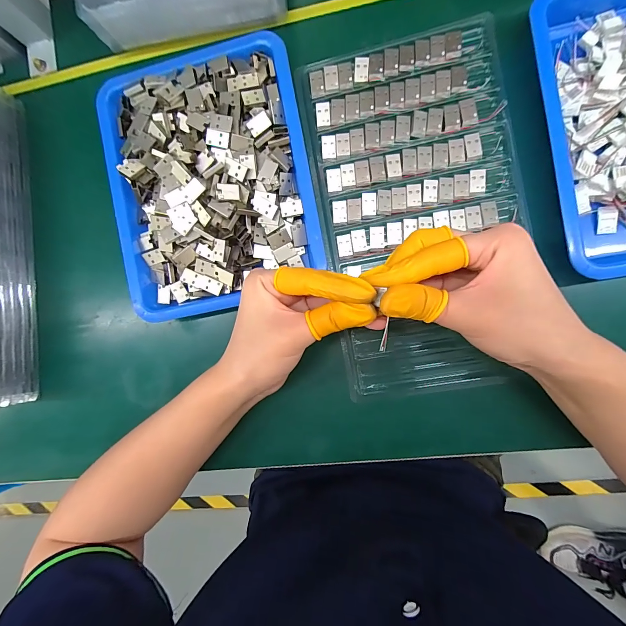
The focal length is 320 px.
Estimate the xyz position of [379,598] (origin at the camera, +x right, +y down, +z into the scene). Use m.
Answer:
(0.043, 0.184, 0.204)

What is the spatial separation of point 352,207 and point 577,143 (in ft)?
0.573

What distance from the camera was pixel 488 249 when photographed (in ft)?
0.557

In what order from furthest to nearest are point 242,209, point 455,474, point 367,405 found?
point 455,474 > point 367,405 > point 242,209

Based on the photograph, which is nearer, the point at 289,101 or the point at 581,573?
the point at 289,101

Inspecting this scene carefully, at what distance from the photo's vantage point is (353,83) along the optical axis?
10.45 inches

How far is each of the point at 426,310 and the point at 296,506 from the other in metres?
0.294

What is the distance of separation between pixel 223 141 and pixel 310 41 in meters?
0.133

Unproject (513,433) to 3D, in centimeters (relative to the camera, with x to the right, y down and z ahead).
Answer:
(16.5, 10.0, 26.1)

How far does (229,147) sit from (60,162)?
0.216 m

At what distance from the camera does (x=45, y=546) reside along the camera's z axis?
0.246 m

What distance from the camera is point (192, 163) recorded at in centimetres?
25.2

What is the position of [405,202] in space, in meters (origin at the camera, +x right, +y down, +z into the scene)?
(0.077, -0.091, 0.261)

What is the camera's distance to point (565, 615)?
0.630 ft

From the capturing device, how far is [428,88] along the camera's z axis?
0.257 metres

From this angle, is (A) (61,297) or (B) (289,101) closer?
(B) (289,101)

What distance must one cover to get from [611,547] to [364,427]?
3.612ft

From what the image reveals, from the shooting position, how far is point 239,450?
29.0 cm

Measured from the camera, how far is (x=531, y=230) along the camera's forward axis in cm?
25.5

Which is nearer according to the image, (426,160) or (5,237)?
(426,160)

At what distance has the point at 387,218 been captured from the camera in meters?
0.264

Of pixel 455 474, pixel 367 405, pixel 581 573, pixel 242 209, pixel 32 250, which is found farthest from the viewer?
pixel 581 573

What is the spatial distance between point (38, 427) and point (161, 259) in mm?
231
